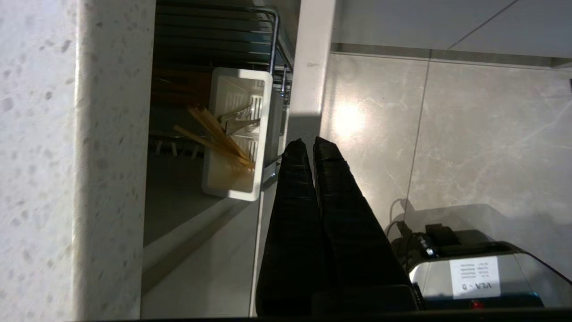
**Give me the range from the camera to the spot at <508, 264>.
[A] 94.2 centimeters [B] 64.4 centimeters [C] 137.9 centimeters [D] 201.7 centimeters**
B

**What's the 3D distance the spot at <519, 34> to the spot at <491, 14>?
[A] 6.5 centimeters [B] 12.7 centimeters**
B

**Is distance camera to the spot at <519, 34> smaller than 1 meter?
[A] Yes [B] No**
A

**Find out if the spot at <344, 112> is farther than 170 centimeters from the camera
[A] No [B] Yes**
A

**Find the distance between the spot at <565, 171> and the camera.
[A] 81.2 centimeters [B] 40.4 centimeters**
A

